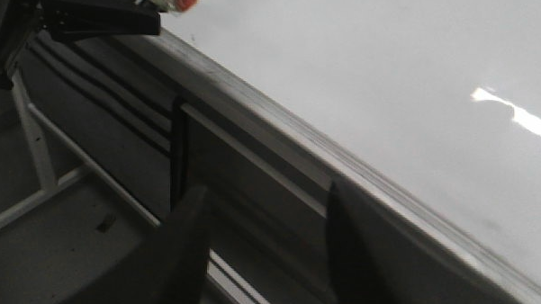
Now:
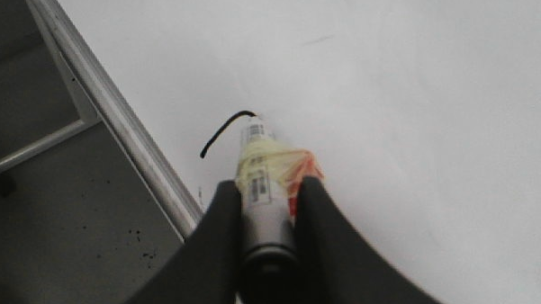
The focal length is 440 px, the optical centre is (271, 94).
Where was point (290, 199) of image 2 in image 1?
moved
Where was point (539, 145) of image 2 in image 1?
out of view
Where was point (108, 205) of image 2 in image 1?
[77, 273]
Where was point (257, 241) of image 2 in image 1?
moved
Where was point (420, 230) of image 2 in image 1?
out of view
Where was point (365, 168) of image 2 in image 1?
out of view
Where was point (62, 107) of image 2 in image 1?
[21, 188]
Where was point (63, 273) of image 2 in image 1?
out of view
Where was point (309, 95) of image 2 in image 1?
out of view
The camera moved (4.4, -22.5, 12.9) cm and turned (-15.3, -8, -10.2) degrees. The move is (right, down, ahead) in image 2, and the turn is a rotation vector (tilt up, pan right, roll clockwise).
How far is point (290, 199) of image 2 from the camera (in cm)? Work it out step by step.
Same point in image 1: it moved, so can't triangulate
Depth by eye ≈ 11.8 cm
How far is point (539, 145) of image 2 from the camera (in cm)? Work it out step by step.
Same point in image 1: out of view, so can't triangulate
Depth by eye ≈ 15.5 cm
